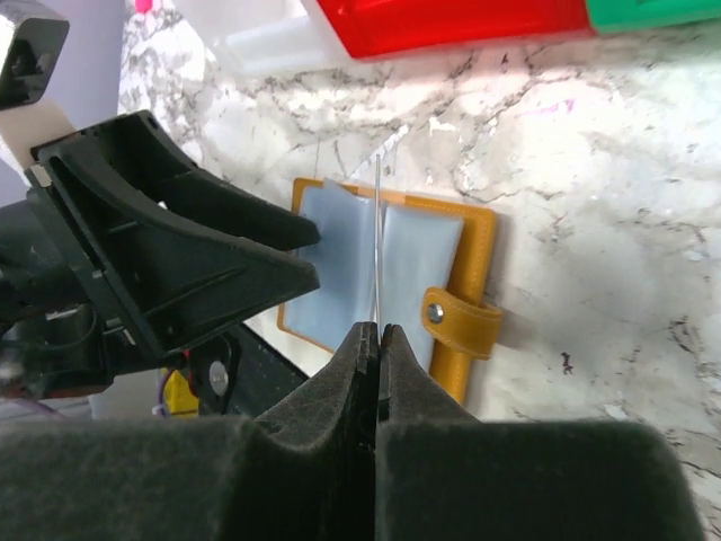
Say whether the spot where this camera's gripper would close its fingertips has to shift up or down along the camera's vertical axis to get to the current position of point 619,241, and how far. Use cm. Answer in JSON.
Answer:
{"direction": "up", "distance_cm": 3.1}

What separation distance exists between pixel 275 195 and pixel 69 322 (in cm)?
18.1

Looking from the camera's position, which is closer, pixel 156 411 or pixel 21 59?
pixel 21 59

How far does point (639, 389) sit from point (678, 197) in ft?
0.238

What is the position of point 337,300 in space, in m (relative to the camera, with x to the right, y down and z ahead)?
(-0.013, 0.018, 0.295)

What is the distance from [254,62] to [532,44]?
171 mm

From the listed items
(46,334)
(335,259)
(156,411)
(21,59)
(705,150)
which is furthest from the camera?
(156,411)

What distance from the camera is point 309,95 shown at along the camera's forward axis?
12.66 inches

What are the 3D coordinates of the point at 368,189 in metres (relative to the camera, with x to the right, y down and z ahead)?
(0.005, -0.046, 0.280)

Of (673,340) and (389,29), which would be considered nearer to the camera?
(673,340)

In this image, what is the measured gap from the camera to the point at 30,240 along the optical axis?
236mm

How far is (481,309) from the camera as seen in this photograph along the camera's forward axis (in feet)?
0.695

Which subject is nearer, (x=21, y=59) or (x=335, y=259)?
(x=21, y=59)

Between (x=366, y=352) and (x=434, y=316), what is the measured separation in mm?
110

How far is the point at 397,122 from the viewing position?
0.265 m

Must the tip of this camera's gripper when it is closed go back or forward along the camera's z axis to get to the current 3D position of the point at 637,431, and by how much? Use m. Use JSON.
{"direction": "back", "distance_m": 0.117}

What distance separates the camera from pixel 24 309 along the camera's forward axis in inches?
9.89

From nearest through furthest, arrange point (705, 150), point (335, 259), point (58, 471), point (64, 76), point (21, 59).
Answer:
point (58, 471), point (705, 150), point (21, 59), point (335, 259), point (64, 76)

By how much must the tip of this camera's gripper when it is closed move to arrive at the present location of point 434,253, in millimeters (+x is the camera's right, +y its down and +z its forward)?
(29, -28, 85)

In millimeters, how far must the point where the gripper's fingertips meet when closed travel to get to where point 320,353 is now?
180

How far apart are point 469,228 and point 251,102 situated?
0.742ft

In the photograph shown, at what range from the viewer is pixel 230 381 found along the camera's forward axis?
403mm

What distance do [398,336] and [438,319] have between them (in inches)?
3.67

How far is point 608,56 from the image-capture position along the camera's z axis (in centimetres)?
18.1

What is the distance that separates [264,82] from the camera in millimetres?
360

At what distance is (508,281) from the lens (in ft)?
0.714

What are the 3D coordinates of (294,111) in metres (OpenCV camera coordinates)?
(-0.044, -0.107, 0.334)
